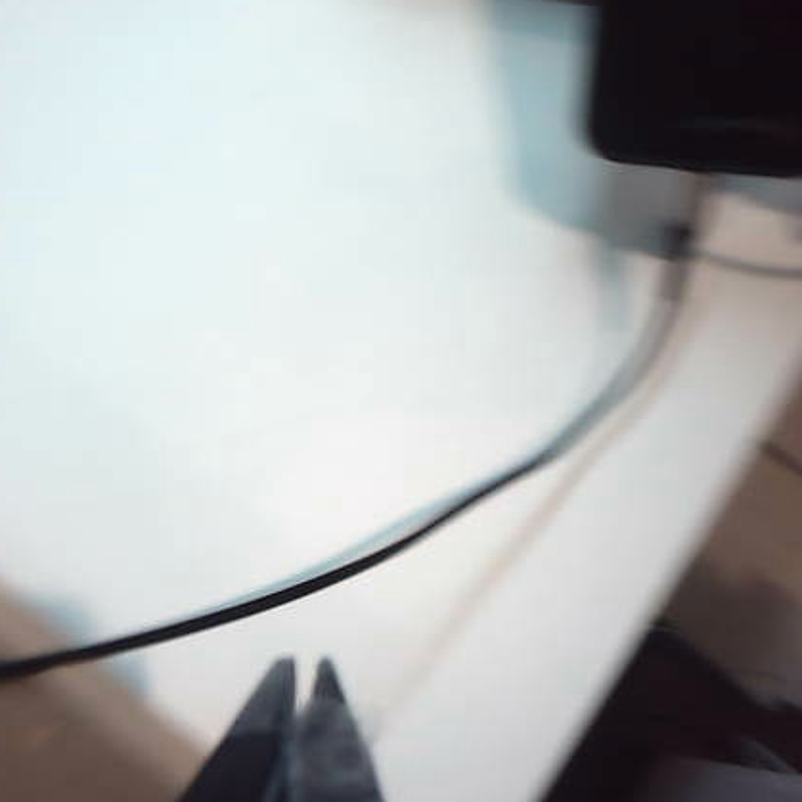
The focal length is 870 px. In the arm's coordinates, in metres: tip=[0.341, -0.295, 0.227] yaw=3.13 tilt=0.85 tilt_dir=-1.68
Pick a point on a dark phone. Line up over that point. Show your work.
Dark phone: pixel (720, 56)
Spot straight below the gripper: (280, 666)
Offset right in the picture ≈ 0.122 m
Offset up in the picture ≈ 0.181 m
Picture right, in the arm's axes = (cos(yaw), sin(yaw)) = (cos(3.13), sin(3.13)) = (-1.000, 0.012)
Picture up, in the arm's axes = (-sin(yaw), cos(yaw)) = (-0.012, -1.000)
Move = offset right * picture right + offset up * picture up = 0.122 * (-1.000, 0.012) + 0.181 * (-0.012, -1.000) = (-0.124, -0.180) m
Target = tip + move = (0.341, -0.295) + (-0.124, -0.180) = (0.217, -0.475) m
Length of the move = sqrt((-0.124)^2 + (-0.180)^2) = 0.219 m
Lined up to begin with (within 0.02 m)? 0.219 >= 0.02, so no
